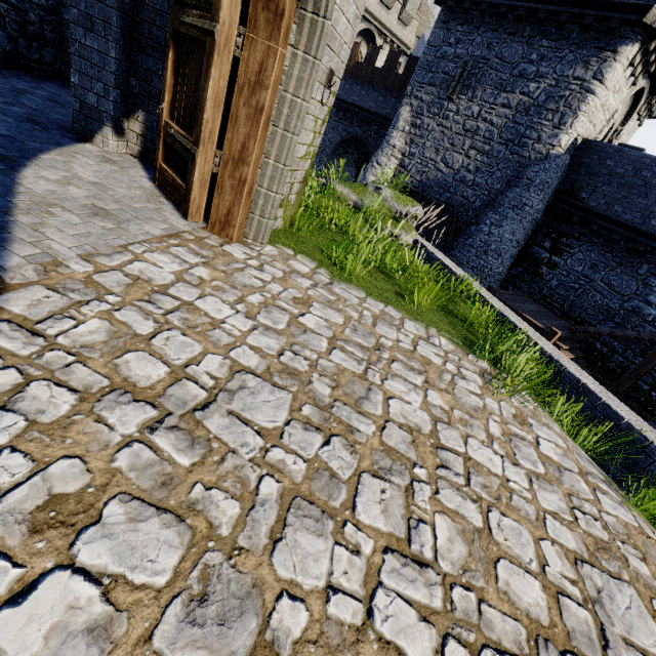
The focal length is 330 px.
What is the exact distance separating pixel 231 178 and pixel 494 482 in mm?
4285

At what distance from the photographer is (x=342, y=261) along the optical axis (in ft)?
16.4

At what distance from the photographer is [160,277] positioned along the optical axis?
10.4ft

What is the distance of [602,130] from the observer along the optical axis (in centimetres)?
1605

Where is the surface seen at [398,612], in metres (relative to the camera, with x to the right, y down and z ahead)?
(0.36, 1.44, 1.67)

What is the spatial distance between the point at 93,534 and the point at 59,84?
11.2 meters

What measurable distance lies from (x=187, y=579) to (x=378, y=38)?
3614 cm

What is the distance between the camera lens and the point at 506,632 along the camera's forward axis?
1.74 m

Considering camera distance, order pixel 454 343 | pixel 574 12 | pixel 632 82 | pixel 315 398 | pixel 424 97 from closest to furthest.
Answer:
pixel 315 398
pixel 454 343
pixel 574 12
pixel 632 82
pixel 424 97

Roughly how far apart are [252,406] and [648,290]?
730 inches

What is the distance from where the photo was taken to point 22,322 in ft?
7.09

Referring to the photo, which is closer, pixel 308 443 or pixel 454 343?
pixel 308 443

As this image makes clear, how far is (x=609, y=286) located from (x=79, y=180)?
1941 cm

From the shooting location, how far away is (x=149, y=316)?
8.74ft

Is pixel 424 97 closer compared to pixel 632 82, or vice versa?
pixel 632 82

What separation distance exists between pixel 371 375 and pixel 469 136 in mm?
19082

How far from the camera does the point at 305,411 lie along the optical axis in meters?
2.48

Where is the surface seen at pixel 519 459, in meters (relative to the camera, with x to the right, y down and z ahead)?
(1.75, 1.21, 3.01)

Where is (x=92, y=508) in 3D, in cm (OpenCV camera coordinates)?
(-108, 83, 150)

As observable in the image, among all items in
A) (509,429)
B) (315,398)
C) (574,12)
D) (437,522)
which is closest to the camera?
(437,522)

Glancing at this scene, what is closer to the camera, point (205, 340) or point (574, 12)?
point (205, 340)

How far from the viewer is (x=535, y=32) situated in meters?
14.8

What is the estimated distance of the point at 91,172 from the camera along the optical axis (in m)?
4.50
